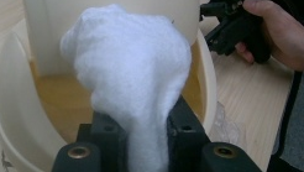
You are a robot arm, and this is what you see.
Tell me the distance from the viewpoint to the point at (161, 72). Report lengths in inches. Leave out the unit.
3.7
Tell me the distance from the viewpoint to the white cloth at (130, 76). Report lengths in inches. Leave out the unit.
3.4
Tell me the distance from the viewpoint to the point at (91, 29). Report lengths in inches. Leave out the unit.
3.6
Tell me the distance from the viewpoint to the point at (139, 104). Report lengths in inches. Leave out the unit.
3.3
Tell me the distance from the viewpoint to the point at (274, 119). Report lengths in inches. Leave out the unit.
14.4
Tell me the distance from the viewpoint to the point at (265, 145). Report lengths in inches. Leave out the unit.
13.1
